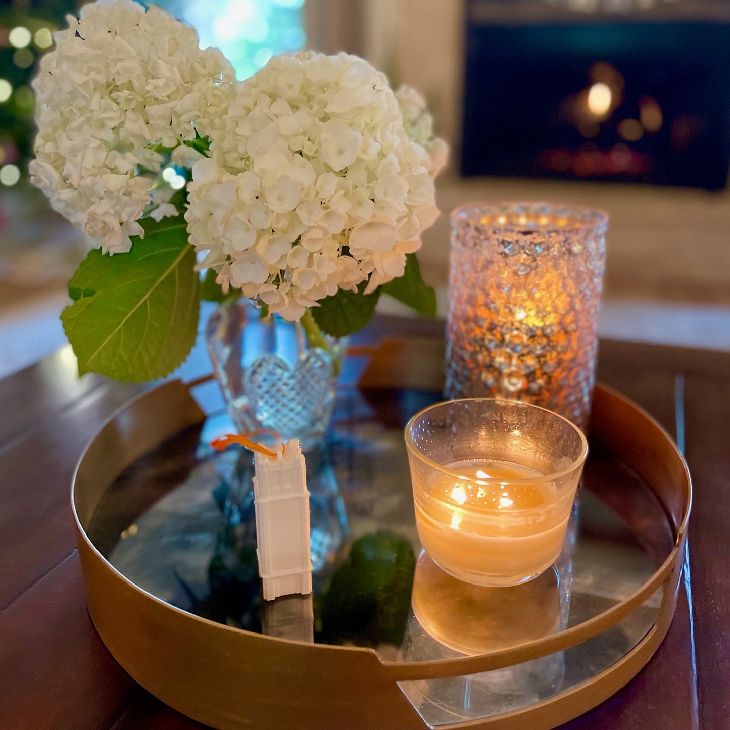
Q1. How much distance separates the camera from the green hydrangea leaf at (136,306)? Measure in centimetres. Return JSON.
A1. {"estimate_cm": 66.8}

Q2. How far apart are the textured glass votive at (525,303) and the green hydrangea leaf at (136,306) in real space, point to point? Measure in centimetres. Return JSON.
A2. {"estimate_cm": 26.8}

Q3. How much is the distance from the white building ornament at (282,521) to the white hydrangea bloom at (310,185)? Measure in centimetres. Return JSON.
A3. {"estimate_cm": 19.1}

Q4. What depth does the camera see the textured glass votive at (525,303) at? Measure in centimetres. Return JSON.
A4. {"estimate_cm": 75.8}

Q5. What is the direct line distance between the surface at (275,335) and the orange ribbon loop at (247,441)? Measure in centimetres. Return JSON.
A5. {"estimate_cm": 18.1}

